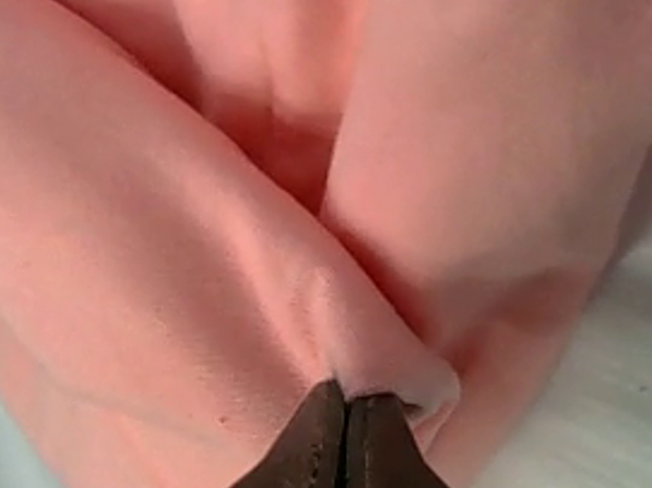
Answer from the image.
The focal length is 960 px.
whats closer to the camera the surface at column 617, row 25 or the surface at column 458, row 198
(A) the surface at column 458, row 198
(B) the surface at column 617, row 25
(B)
closest to cam between the surface at column 354, row 164 and the surface at column 542, row 486?
(A) the surface at column 354, row 164
(B) the surface at column 542, row 486
(A)
Is the surface at column 311, row 364 more distant from the camera than 24 cm?
(A) No
(B) Yes
(A)
What distance is the surface at column 164, row 128 from the camera at?
(A) 11.3 cm
(B) 7.6 cm
(C) 16.9 cm
(D) 5.1 cm
(C)
